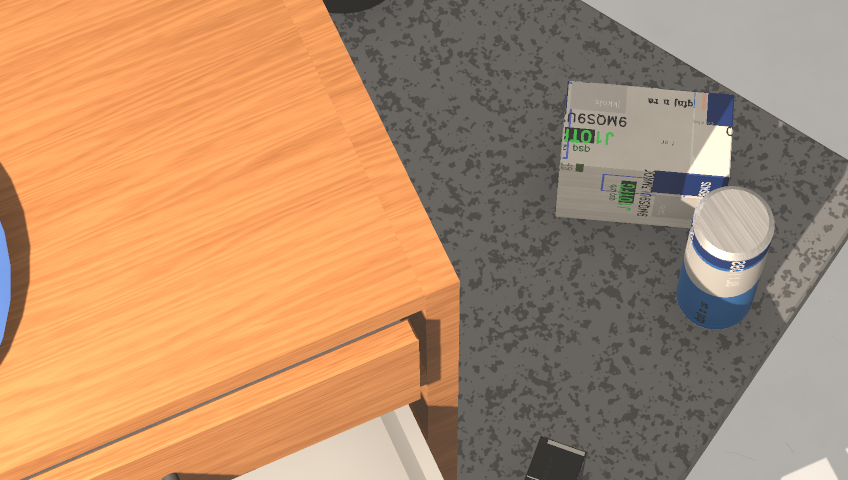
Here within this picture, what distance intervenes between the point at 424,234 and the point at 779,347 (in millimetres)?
1298

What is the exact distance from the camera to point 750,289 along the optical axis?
1.68 meters

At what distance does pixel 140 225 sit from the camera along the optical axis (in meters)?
1.18

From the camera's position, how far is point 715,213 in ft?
5.34

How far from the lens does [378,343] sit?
117.3 cm

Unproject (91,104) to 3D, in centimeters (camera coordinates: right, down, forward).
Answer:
(-15.9, -6.5, 120.0)

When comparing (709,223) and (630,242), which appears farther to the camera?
(630,242)

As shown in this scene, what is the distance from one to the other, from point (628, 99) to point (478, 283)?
168mm

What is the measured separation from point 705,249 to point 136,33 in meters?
0.53

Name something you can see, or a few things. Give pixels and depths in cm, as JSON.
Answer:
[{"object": "box", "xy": [642, 153], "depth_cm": 169.1}]

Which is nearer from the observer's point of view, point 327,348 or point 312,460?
point 327,348

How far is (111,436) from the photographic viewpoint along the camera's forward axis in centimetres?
114.8

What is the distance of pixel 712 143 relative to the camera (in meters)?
1.69

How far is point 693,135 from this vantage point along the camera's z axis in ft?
5.56

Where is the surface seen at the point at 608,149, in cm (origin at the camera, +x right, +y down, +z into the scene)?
(12.4, -6.1, 169.2)

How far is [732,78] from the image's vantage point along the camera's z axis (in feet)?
8.30

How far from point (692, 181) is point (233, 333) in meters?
0.61

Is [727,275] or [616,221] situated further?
[616,221]
